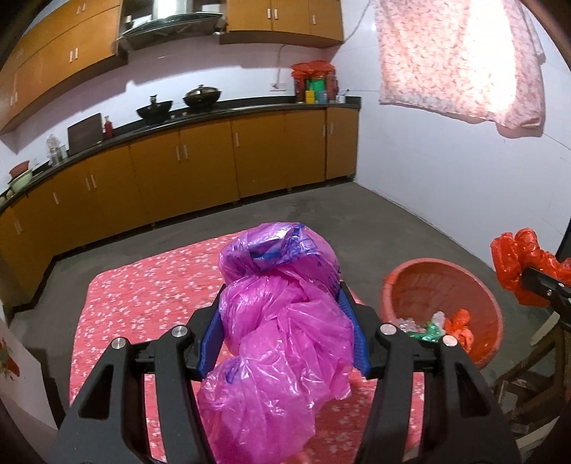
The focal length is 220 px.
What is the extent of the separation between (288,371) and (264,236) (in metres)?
0.063

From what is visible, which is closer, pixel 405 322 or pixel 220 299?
pixel 220 299

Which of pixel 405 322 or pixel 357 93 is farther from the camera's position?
pixel 357 93

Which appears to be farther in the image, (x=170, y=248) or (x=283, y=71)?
(x=283, y=71)

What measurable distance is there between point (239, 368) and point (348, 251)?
1229mm

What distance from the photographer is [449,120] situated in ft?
3.210

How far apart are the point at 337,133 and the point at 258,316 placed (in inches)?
77.15

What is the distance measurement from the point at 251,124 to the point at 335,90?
1012 mm

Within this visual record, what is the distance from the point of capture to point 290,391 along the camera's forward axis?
0.060m

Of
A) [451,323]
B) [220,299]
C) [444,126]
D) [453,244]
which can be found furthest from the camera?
[453,244]

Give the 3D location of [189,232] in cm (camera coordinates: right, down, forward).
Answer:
(-68.6, 0.3, 147.7)

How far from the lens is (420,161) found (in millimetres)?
1327

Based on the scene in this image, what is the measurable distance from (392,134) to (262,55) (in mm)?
1425

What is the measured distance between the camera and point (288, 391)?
0.198 feet

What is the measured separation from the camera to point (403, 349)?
0.060 meters

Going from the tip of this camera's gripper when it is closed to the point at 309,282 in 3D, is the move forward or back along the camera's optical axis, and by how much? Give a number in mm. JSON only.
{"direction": "back", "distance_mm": 32}

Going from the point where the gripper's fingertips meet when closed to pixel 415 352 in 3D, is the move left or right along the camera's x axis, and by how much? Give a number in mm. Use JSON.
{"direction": "right", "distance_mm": 48}

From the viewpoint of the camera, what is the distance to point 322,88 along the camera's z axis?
5.825 feet

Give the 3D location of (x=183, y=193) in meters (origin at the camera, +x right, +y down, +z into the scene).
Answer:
(-0.754, -0.288, 1.493)

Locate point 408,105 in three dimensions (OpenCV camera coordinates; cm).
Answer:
(90.7, -92.7, 123.2)

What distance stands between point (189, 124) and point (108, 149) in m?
0.625

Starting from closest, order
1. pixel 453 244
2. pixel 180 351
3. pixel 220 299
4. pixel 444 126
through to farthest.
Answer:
pixel 180 351, pixel 220 299, pixel 444 126, pixel 453 244

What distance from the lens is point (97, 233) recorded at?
4.201ft

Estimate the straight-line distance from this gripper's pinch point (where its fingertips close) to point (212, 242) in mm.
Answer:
410

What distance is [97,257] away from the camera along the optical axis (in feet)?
4.056

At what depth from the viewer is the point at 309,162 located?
1.808 m

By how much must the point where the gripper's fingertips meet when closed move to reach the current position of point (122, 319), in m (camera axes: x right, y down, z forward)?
(-0.304, 0.129, 0.173)
